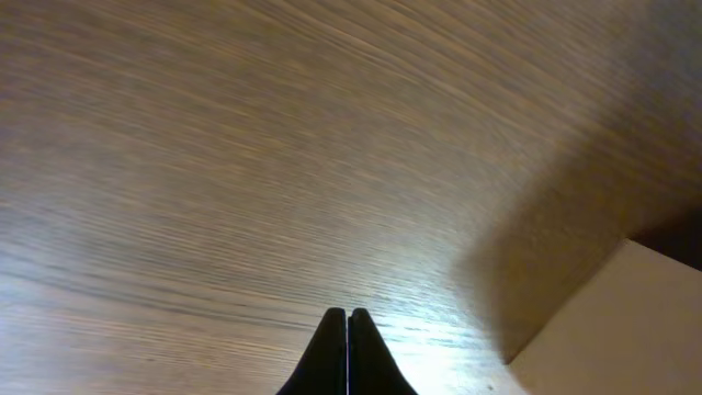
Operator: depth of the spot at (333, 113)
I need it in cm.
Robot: 18.6 cm or so.
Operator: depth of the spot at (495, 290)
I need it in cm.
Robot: 24.9 cm or so.
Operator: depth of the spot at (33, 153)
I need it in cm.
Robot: 16.2 cm or so.
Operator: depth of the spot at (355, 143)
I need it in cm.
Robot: 19.3 cm or so.
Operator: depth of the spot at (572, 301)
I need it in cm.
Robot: 26.7 cm or so.
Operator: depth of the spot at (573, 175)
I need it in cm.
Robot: 23.2 cm or so.
